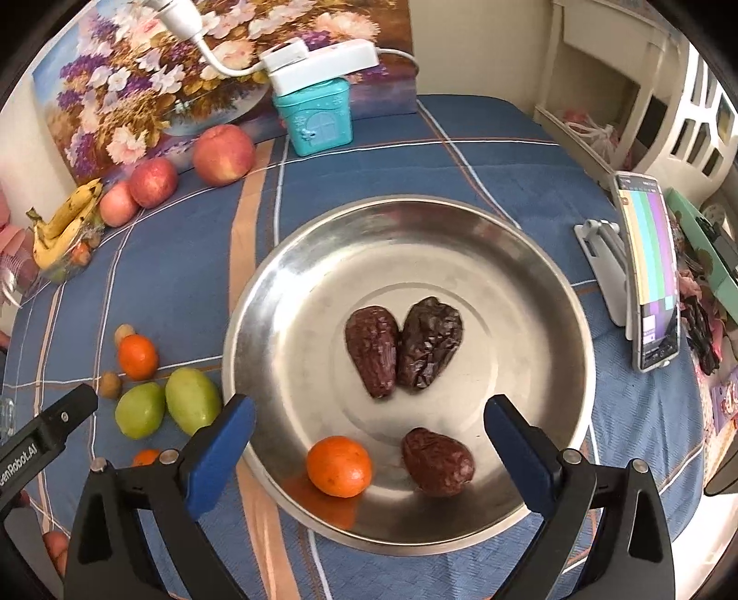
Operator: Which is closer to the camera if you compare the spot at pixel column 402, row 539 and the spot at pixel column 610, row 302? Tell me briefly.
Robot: Going with the spot at pixel column 402, row 539.
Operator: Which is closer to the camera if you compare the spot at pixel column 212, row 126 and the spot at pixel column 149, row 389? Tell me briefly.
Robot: Going with the spot at pixel column 149, row 389.
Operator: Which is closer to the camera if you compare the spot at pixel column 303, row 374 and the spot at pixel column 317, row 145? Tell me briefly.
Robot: Going with the spot at pixel column 303, row 374.
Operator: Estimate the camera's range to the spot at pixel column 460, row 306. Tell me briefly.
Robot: I'd say 19.1 cm.
